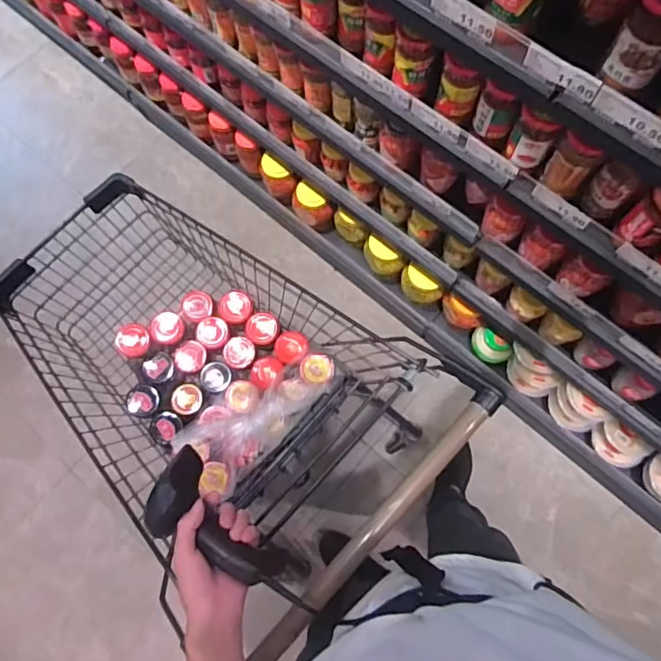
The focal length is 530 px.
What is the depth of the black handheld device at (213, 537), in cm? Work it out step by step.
Edges: (179, 450), (306, 578)
Actual size ≈ 18.6 cm
Size in pixels = √((306 − 179)² + (578 − 450)²) = 180 px
Depth = focal length × actual size ÷ size in pixels = 530 × 18.6 ÷ 180 = 54.8 cm
